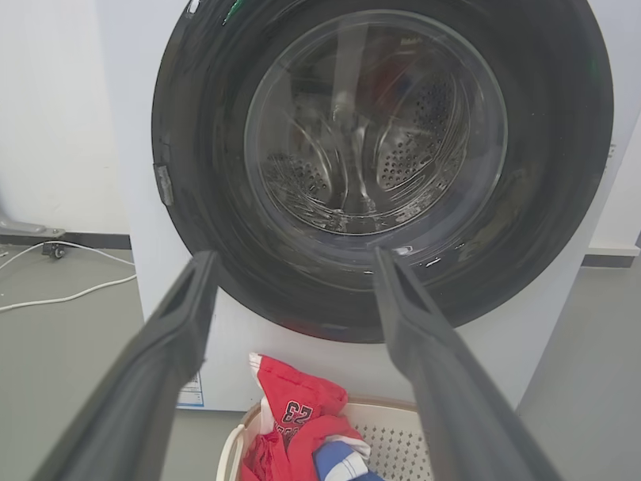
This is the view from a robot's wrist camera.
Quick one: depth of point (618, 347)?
90.1 cm

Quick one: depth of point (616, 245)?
119.4 cm

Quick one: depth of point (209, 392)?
63.5 cm

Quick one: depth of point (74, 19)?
88.2 cm

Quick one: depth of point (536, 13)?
35.5 cm

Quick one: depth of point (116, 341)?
84.0 cm

